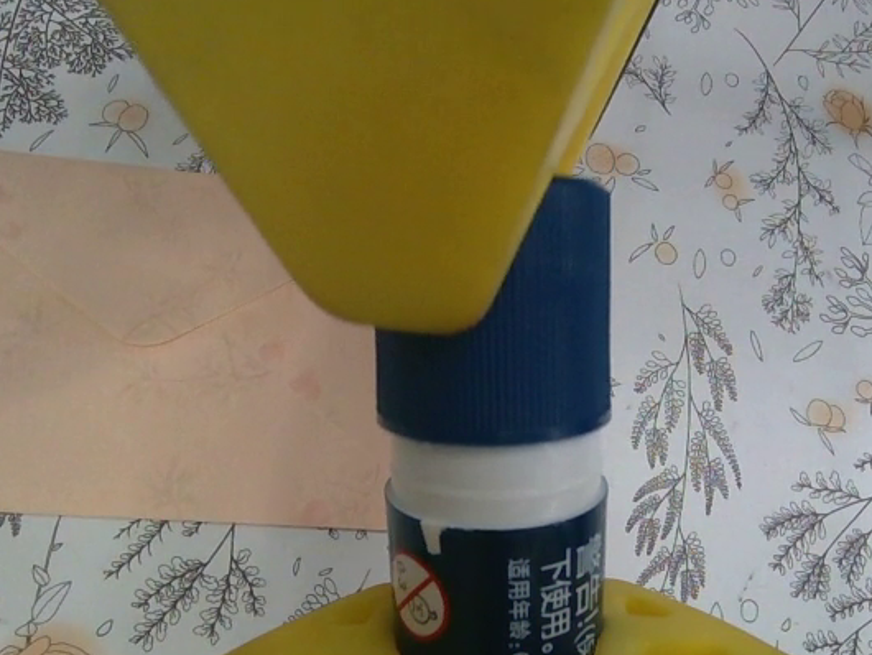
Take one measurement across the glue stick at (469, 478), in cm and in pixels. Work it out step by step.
Real span ≈ 2.2 cm
Endpoints: (390, 478), (602, 478)
Span in pixels = 602 - 390 = 212 px
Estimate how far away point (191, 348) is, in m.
0.190
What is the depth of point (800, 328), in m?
0.218
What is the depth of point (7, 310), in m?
0.188
